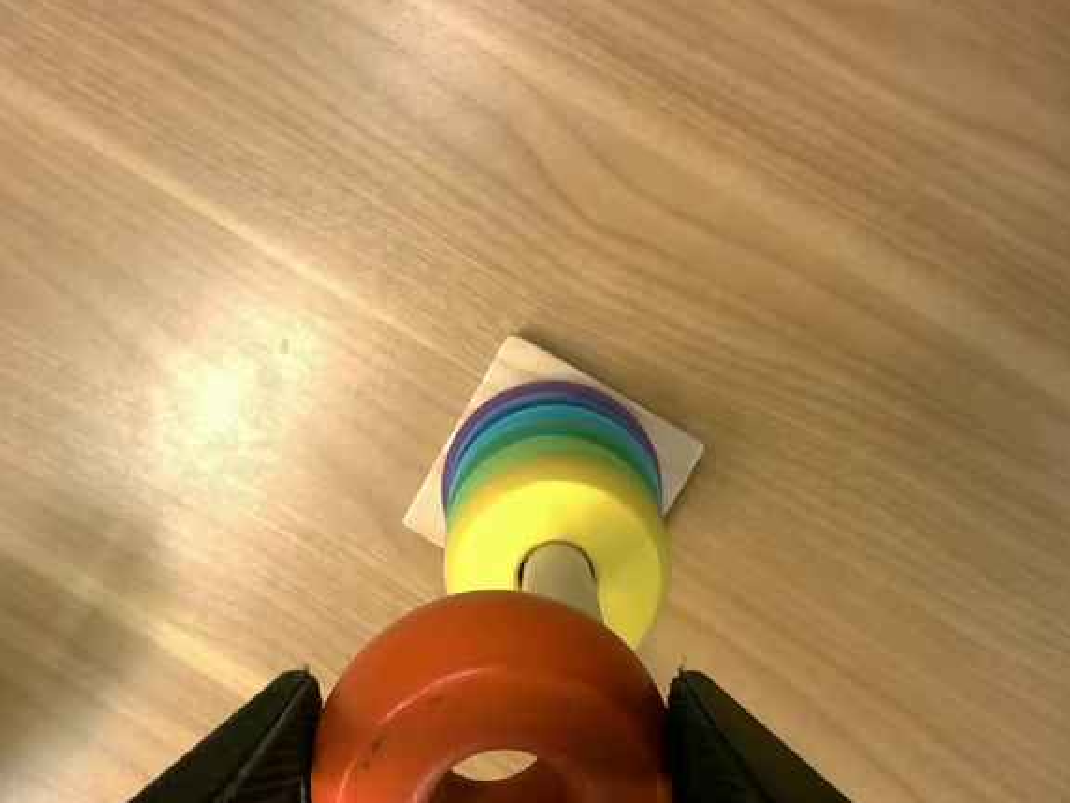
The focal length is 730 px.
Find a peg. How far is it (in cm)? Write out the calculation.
Location: (558, 575)
Edge pixels: (526, 560), (597, 588)
Size in the image = √((597 − 526)² + (588 − 560)²) = 76 px
Real size ≈ 1.6 cm
Distance from the camera = focal length × real size / size in the image = 730 × 1.6 / 76 = 15.4 cm
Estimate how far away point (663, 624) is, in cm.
29.6
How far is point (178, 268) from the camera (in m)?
0.29
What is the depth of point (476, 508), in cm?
16.3
